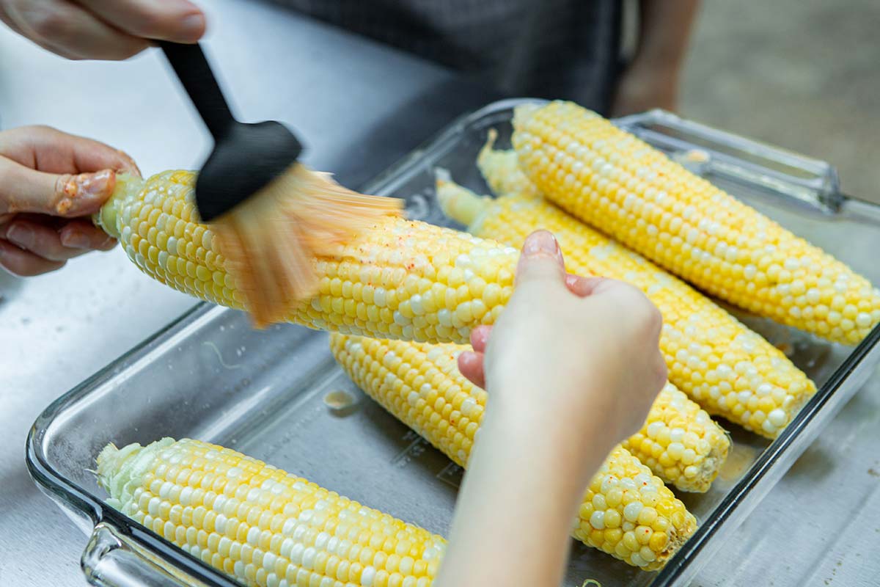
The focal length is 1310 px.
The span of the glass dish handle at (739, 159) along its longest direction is 11.0 cm.
